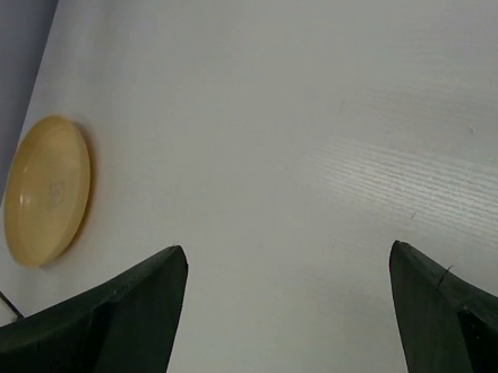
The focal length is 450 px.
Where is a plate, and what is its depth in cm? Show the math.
Pixel: (48, 183)
Opposite edges: (30, 265), (63, 117)
Span in pixels = √((63 - 30)² + (265 - 117)²) = 152 px
Real span ≈ 19.6 cm
Distance from the camera = focal length · real span / span in pixels = 450 · 19.6 / 152 = 58.0 cm
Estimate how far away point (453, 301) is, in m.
0.09
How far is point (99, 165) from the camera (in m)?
0.54
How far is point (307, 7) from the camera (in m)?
0.37
